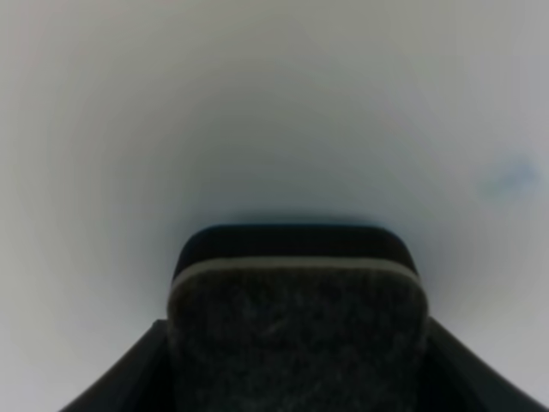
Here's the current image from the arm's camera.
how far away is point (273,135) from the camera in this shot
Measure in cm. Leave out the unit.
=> 11.1
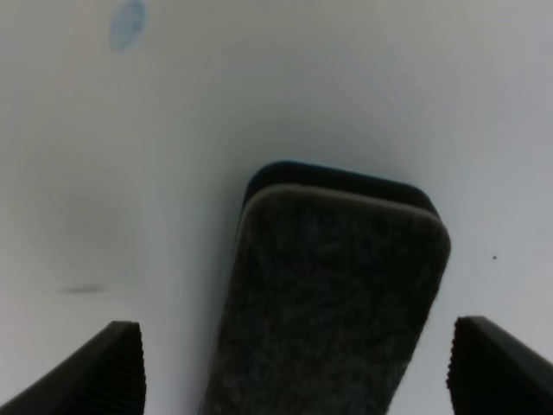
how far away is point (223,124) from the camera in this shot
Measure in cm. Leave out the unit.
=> 12.3
